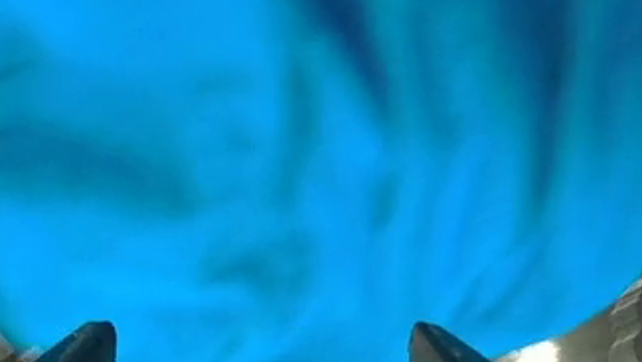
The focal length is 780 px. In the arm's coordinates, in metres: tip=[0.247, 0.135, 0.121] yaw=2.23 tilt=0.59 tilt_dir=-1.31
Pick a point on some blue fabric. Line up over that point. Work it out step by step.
Blue fabric: at (461, 97)
Spot straight below the gripper: (437, 133)
Offset right in the image ≈ 0.004 m
Offset up in the image ≈ 0.011 m
Image right, in the arm's axes = (cos(yaw), sin(yaw)) = (cos(2.23), sin(2.23)) = (-0.612, 0.790)
Image up, in the arm's axes = (-sin(yaw), cos(yaw)) = (-0.790, -0.612)
Move = offset right × image right + offset up × image up = 0.004 × (-0.612, 0.790) + 0.011 × (-0.790, -0.612) = (-0.011, -0.004) m
Target = tip + move = (0.247, 0.135) + (-0.011, -0.004) = (0.236, 0.131) m
Length of the move = √((-0.011)² + (-0.004)²) = 0.012 m
Lined up already (within 0.02 m)? 0.012 < 0.02, so yes
